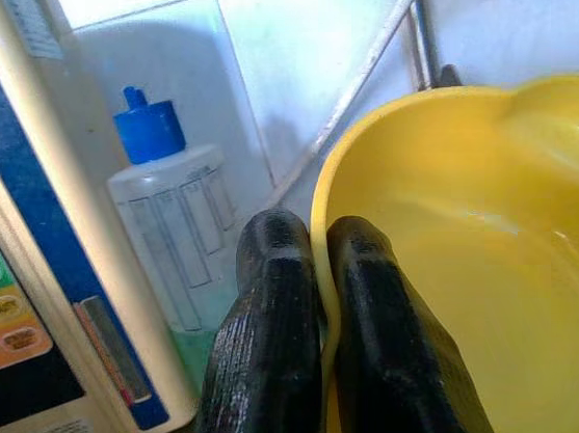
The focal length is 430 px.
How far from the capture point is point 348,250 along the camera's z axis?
81 mm

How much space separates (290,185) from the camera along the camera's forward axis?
1.345 feet

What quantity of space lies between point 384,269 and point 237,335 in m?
0.028

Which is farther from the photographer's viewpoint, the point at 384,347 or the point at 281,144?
the point at 281,144

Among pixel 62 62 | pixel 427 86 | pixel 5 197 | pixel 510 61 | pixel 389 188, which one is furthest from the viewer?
pixel 510 61

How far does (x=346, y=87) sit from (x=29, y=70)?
0.283 m

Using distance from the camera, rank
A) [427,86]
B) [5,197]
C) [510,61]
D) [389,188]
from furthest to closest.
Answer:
[510,61] → [427,86] → [5,197] → [389,188]

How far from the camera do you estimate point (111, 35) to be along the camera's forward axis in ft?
1.151

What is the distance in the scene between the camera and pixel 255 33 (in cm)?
37.7

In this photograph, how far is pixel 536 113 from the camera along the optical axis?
0.141m

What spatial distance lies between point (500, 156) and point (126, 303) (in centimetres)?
18.7

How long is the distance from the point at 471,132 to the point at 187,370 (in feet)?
0.636

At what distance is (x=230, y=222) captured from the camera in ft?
0.732

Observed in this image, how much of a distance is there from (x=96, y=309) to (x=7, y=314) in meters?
0.040

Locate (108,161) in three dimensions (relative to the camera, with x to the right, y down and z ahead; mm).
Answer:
(-94, -29, 218)

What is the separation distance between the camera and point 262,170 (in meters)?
0.407

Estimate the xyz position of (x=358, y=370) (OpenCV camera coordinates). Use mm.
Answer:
(10, 23, 63)

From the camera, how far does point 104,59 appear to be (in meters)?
0.353

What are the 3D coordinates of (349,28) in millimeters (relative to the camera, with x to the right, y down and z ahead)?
(56, -175, 391)

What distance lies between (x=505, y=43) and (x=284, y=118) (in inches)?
9.58

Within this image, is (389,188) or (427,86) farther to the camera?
(427,86)

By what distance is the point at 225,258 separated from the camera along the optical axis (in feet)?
0.724
